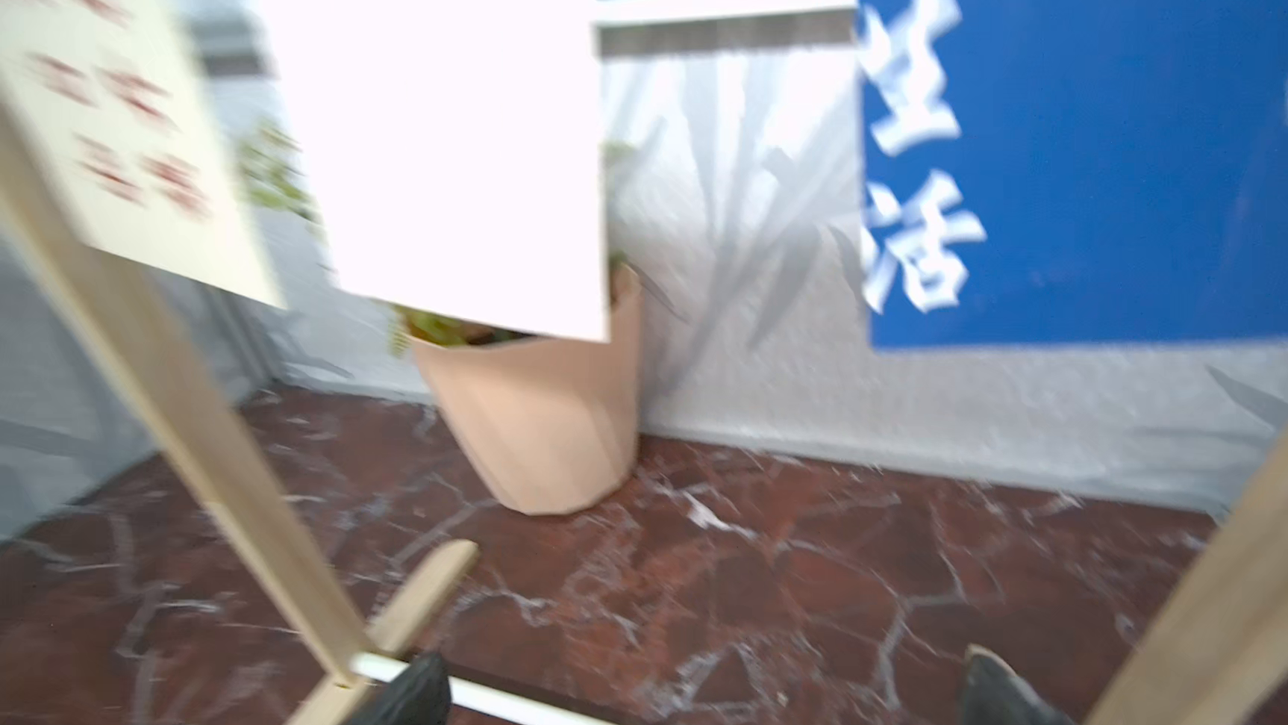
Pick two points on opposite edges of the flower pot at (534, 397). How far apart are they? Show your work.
Physical span ≈ 16.2 cm
Opposite edges: (457, 439), (638, 374)
Apparent span = √((638 − 457)² + (439 − 374)²) = 192 px
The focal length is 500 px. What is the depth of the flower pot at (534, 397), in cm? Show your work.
Depth = focal length × physical span / apparent span = 500 × 16.2 / 192 = 42.2 cm
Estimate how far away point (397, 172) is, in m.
0.141
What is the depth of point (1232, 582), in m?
0.134
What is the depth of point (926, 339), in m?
0.124
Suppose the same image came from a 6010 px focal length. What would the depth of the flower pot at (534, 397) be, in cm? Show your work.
Depth = focal length × physical span / apparent span = 6010 × 16.2 / 192 = 507.1 cm
